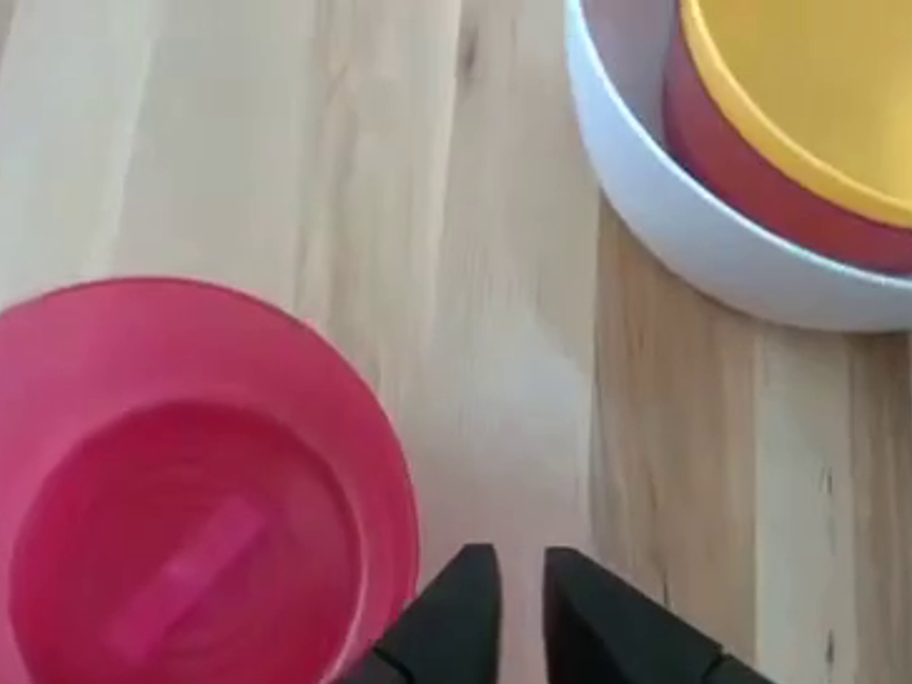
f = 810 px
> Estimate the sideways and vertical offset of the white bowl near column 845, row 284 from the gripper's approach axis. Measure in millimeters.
To center the white bowl near column 845, row 284 on the tool axis, the gripper moves 78 millimeters to the right and 30 millimeters up.
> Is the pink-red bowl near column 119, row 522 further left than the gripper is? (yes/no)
yes
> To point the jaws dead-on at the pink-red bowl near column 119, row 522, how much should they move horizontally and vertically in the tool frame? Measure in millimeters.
Go 98 millimeters to the left and 34 millimeters down.
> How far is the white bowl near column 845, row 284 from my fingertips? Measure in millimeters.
Approximately 120 millimeters.
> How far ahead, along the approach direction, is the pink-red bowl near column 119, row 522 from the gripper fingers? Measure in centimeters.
I'd say 9.8 centimeters.
